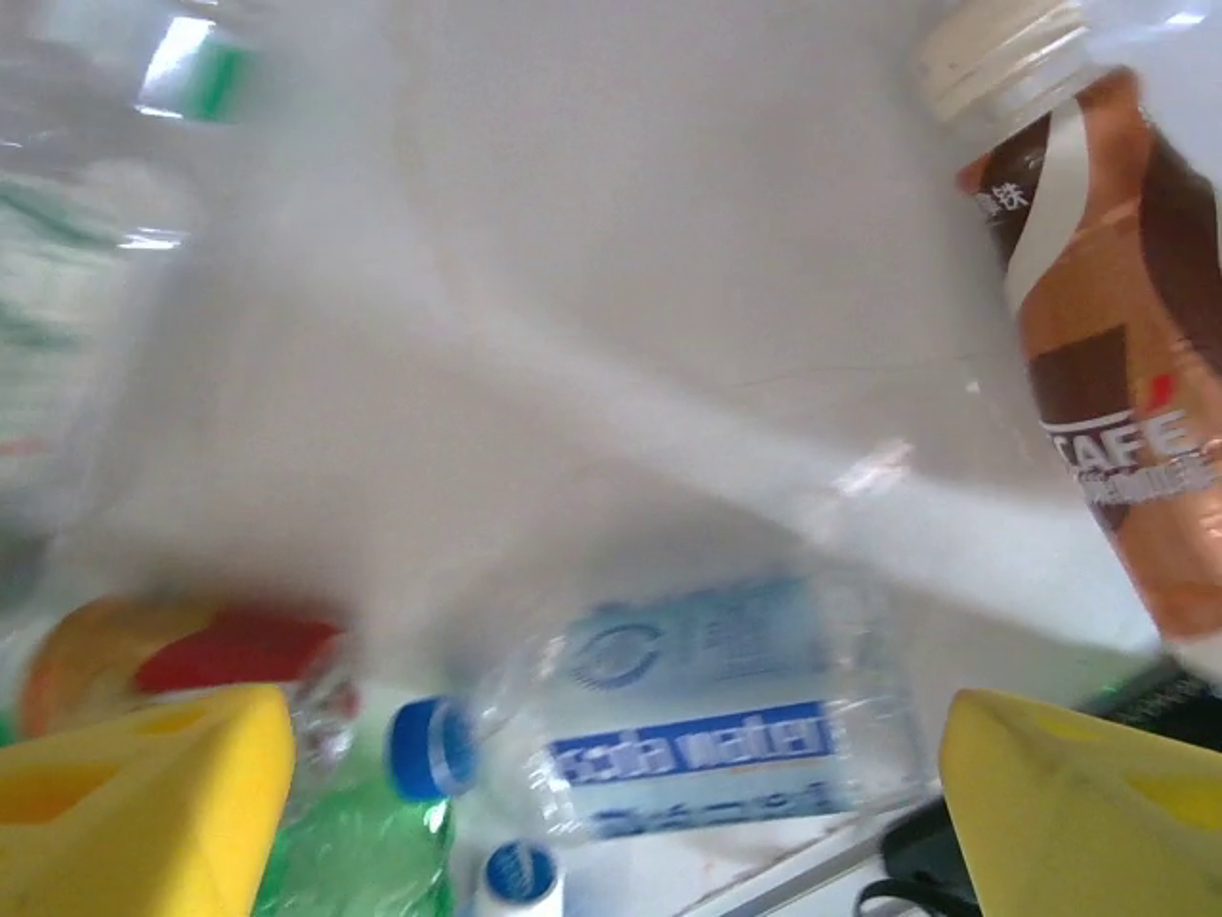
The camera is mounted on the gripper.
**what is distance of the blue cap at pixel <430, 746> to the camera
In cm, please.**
23.3 cm

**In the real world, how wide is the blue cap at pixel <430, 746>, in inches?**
1.0 in

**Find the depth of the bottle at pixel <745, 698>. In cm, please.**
19.1 cm

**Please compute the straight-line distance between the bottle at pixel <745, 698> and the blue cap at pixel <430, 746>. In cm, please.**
10.4 cm

